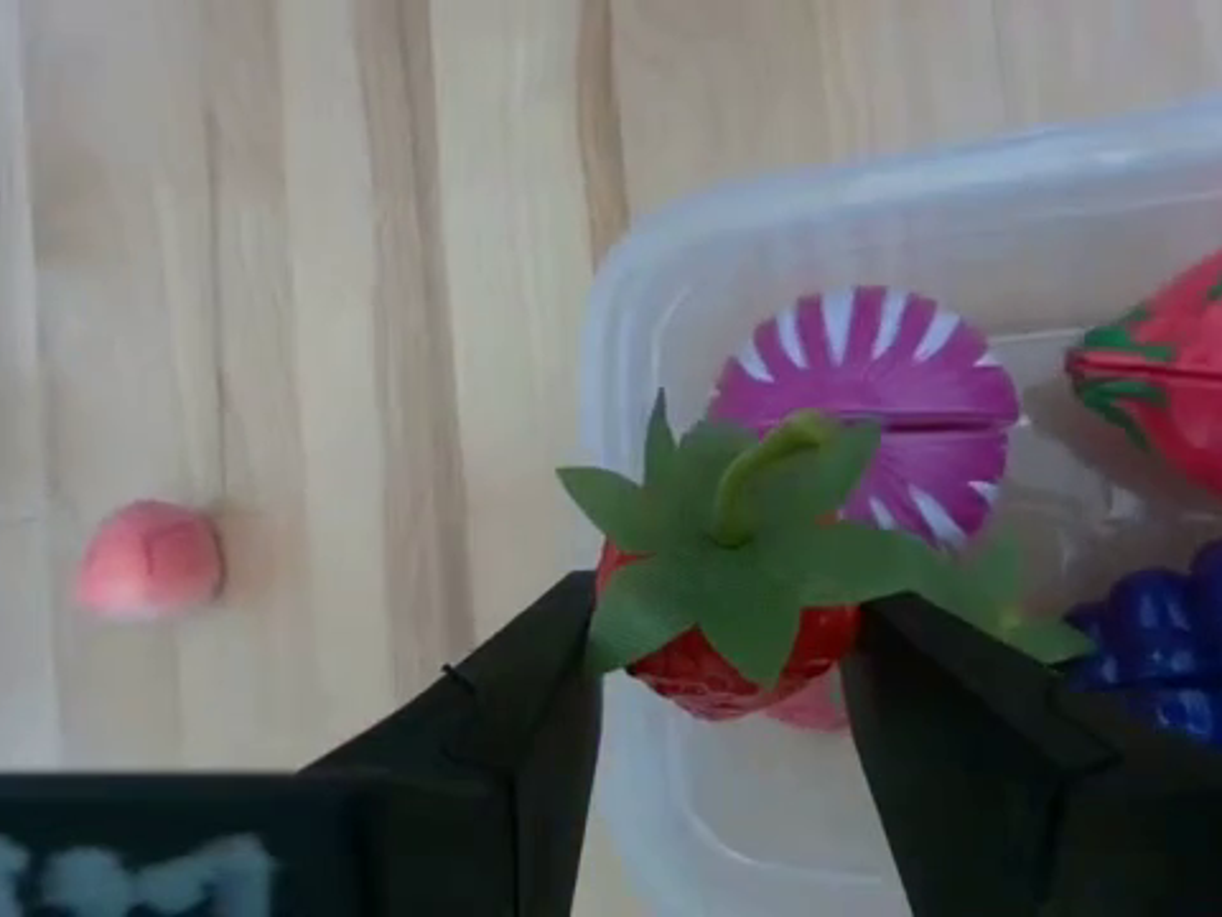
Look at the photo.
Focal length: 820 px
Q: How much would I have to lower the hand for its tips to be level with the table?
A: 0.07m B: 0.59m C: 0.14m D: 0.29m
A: A
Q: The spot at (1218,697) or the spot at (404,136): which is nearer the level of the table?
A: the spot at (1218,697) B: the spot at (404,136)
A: B
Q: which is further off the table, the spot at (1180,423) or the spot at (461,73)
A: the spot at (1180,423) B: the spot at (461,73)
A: A
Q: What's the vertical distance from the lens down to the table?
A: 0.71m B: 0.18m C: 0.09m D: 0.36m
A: B
